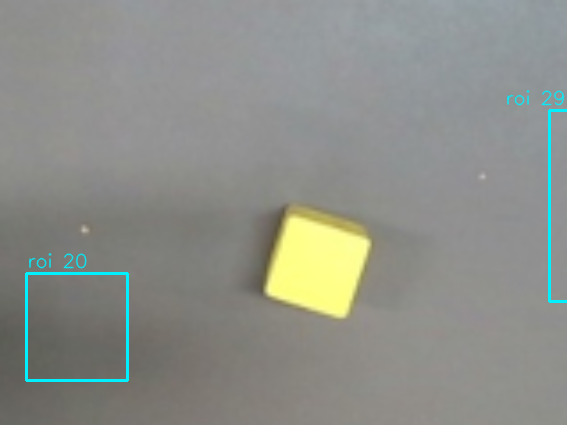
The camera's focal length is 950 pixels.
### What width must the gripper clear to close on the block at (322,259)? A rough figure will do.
6 cm or so.

